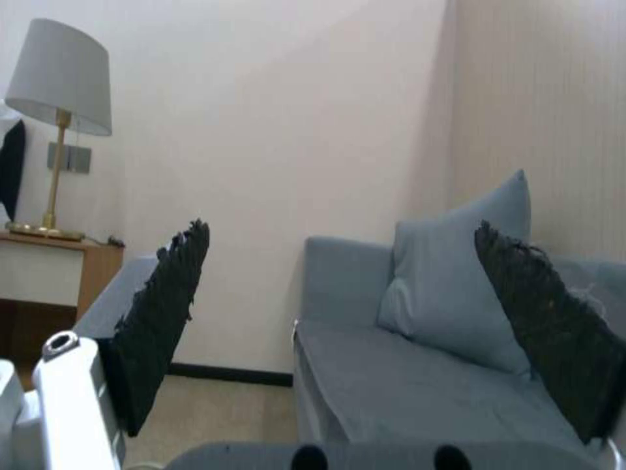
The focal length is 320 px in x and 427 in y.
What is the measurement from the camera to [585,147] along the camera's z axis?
3.266 feet

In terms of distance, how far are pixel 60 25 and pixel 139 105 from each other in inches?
16.14

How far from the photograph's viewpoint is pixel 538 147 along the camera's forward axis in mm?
1172

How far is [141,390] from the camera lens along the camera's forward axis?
81mm

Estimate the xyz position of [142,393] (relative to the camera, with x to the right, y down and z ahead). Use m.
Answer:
(-0.044, 0.030, 0.081)

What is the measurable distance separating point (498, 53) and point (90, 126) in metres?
1.759

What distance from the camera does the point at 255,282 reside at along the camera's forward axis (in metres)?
1.589

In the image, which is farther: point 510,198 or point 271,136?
point 271,136

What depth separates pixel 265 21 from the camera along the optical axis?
1.642 m

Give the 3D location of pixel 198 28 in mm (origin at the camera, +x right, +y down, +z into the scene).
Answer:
(-580, -784, 1588)

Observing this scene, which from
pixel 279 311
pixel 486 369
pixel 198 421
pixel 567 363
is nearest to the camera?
pixel 567 363

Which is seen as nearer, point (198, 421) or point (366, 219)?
point (198, 421)

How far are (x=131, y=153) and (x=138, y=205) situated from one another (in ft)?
0.637

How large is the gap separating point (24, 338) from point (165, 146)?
0.832m

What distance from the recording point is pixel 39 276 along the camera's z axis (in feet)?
3.492

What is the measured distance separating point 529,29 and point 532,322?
1.540 metres

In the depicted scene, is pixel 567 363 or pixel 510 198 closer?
pixel 567 363

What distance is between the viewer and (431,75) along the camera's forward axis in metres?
1.784

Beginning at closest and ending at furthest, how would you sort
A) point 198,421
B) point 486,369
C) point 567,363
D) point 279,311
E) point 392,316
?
point 567,363 → point 486,369 → point 198,421 → point 392,316 → point 279,311

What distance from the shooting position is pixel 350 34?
171.5cm

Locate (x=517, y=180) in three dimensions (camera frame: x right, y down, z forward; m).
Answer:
(0.657, -0.133, 1.015)

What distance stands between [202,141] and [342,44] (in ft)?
2.737

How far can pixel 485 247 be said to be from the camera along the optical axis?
11.4 cm
